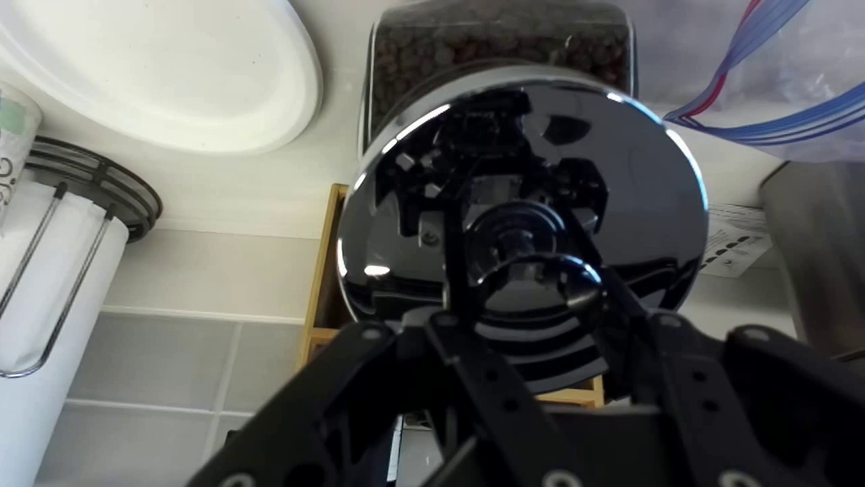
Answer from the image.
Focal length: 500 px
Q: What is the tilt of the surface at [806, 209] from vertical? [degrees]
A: About 6°.
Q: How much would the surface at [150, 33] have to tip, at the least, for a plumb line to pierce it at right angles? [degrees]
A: About 2°.
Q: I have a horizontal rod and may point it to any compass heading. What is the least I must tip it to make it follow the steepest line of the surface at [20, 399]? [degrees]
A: About 86°.
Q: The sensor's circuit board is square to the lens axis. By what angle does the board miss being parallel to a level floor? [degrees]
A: About 62°.
